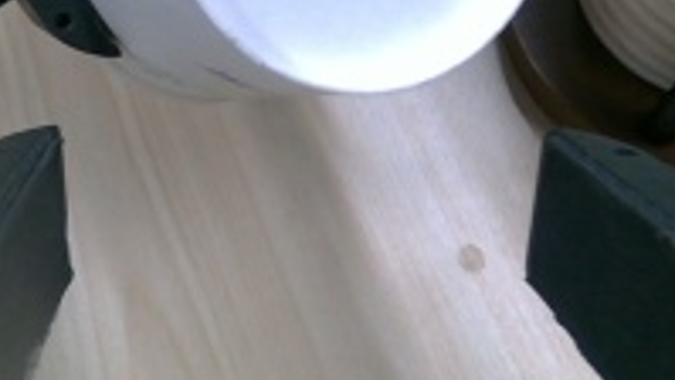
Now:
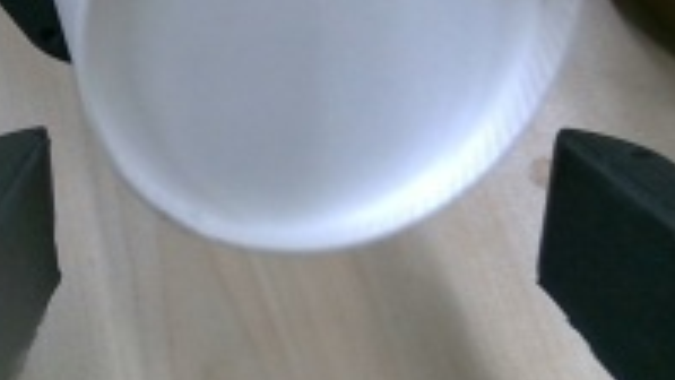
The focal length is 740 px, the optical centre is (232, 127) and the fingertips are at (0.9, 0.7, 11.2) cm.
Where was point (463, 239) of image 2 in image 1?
[403, 320]
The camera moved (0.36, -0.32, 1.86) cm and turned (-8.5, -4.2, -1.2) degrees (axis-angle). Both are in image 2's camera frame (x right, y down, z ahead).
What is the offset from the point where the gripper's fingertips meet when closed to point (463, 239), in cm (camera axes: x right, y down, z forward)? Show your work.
In image 1: (403, 320)
Lens distortion: small
Corrected for the turn = (403, 320) rotated by (8.5, 4.2, 1.2) degrees = (453, 213)
Parallax in y = 213 − 239 = -26 px
Pixels from centre = 213 − 127 = 86 px
Depth = (focal length × move down − pixels from centre × move ahead) ÷ parallax = (740 × (-0.32) − 86 × 1.86) ÷ (-26) = (-236.8 − 159.96) ÷ (-26) = -396.76 ÷ (-26) = 15.3 cm
Right of the camera = (x − centre x) × depth ÷ focal length = (463 − 232) × 15.3 ÷ 740 = 4.8 cm
Down from the camera = (y − centre y) × depth ÷ focal length = (239 − 127) × 15.3 ÷ 740 = 2.3 cm
From the fingertips = (right, down, depth) − fingertips = (4.8, 2.3, 15.3) − (0.9, 0.7, 11.2) = (3.9, 1.6, 4.1) cm
Is that point where the fingertips would close? no
